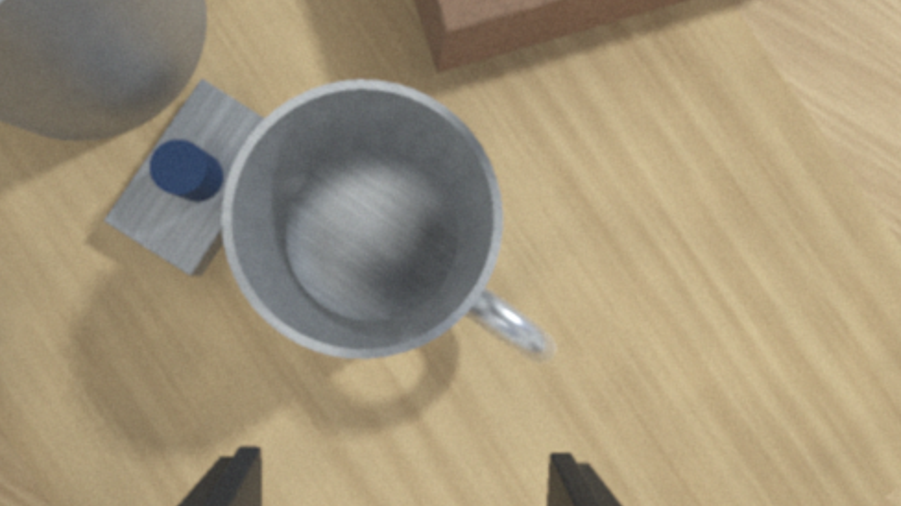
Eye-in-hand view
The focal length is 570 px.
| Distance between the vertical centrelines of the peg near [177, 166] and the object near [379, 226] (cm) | 6.6 |
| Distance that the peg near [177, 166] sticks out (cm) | 1.9 |
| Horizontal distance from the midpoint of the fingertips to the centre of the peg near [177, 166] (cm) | 10.6 |
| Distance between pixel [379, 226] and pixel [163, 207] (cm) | 7.8 |
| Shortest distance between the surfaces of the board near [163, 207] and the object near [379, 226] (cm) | 1.0 |
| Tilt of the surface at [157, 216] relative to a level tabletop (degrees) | 0 |
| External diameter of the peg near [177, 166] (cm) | 1.8 |
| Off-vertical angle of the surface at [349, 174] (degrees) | 90 |
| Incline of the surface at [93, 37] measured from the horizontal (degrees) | 90 |
